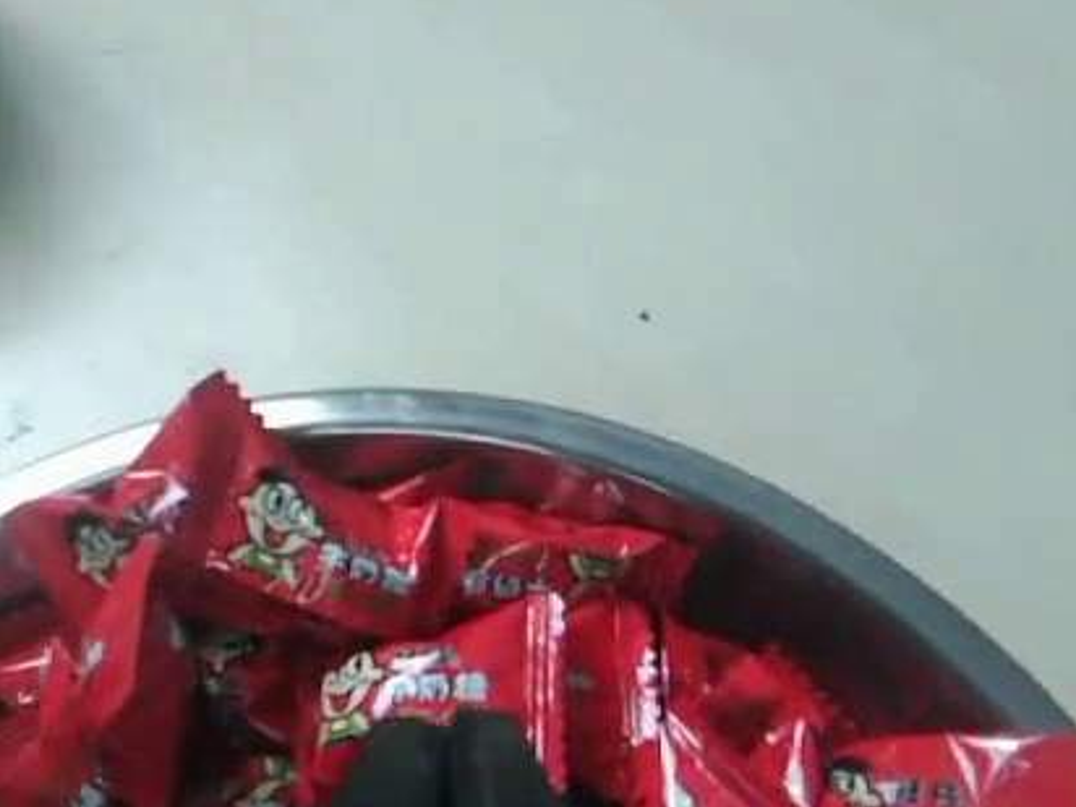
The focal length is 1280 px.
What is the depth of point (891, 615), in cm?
17.5
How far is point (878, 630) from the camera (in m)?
0.177
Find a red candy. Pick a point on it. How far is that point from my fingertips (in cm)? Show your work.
Where the fingertips would meet: at (447, 804), depth ≈ 12.0 cm
Red candy: at (500, 662), depth ≈ 17.8 cm
Forward = object depth − fingertip depth = 17.8 − 12.0 = 5.8 cm
Right of the fingertips ≈ 0.7 cm
Down from the fingertips ≈ -0.4 cm
Distance = √(forward² + right² + down²) = √(5.8² + 0.7² + (-0.4)²) = 5.9 cm
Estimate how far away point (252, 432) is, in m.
0.186
